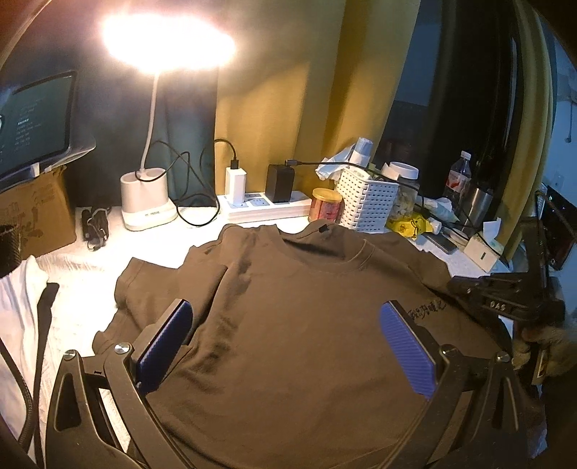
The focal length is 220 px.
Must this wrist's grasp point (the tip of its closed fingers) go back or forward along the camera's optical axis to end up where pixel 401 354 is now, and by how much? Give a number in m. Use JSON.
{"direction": "back", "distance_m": 0.052}

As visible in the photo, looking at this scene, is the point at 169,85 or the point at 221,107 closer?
the point at 169,85

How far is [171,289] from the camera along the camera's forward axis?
0.226 metres

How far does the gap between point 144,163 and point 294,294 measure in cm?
34.2

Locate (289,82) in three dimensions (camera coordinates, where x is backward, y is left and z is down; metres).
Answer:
(-0.301, -0.004, -0.257)

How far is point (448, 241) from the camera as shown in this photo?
1.439ft

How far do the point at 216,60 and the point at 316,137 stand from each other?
253 mm

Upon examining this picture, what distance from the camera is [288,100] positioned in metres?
0.326

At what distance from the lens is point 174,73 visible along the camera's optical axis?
24.3cm

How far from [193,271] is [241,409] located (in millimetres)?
169

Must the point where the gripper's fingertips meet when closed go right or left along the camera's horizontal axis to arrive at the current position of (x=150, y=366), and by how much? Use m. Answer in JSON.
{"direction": "left", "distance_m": 0.051}

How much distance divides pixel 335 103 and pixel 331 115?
28 mm

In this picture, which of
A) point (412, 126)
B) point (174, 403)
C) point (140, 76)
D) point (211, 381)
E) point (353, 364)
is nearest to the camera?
point (174, 403)

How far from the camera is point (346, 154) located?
1.292 ft

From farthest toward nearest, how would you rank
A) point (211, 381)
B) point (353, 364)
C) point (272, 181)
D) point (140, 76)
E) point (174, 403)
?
point (272, 181) > point (140, 76) > point (353, 364) > point (211, 381) > point (174, 403)

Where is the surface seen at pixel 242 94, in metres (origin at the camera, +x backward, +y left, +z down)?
(-0.309, 0.074, -0.239)

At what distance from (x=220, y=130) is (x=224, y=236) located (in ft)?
0.621

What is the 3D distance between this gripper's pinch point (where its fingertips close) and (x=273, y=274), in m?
0.159

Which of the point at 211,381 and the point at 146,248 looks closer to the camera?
the point at 211,381

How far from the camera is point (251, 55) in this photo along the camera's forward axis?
0.859ft

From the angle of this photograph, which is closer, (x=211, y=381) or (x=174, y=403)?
(x=174, y=403)

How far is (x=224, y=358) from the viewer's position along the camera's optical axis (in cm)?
17.8

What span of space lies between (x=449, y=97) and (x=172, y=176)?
3.690ft

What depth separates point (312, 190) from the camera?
486mm

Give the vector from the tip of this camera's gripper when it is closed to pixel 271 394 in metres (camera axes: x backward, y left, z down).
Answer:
(-0.027, 0.014, 0.102)

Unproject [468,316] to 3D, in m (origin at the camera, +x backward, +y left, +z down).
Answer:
(-0.247, -0.288, 0.126)

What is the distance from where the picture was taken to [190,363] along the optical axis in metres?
0.160
